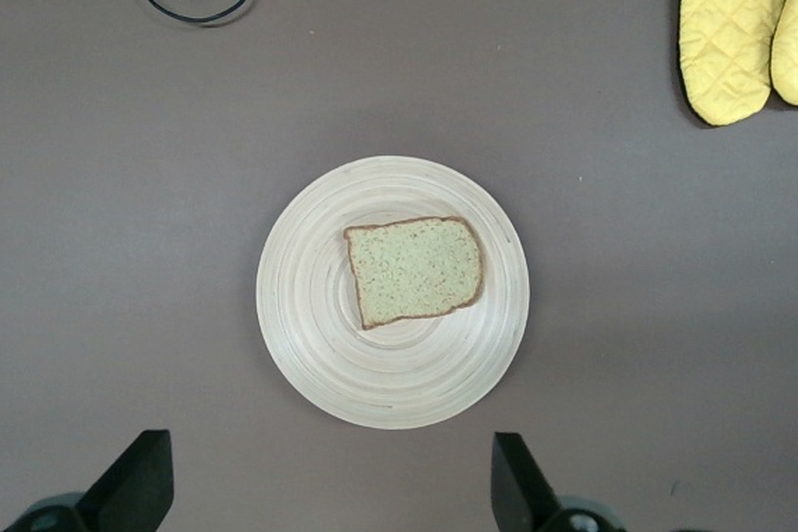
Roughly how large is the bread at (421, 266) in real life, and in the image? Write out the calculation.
Actual size ≈ 14.3 cm
Edges: (354, 279), (481, 255)
Size in the image = √((481 − 354)² + (279 − 255)²) = 129 px
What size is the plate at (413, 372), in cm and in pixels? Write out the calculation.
Actual size ≈ 30.6 cm
Edges: (392, 156), (392, 428)
Size in the image = 428 − 156 = 272 px
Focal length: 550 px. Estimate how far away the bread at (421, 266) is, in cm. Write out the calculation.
Depth = focal length × actual size / size in the image = 550 × 14.3 / 129 = 61.0 cm
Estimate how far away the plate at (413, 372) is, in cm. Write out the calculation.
Depth = focal length × actual size / size in the image = 550 × 30.6 / 272 = 61.9 cm
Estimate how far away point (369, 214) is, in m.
0.621
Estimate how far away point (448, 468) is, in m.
0.645
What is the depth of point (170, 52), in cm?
64.1
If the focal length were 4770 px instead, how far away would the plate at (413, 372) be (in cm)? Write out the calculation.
Depth = focal length × actual size / size in the image = 4770 × 30.6 / 272 = 536.6 cm
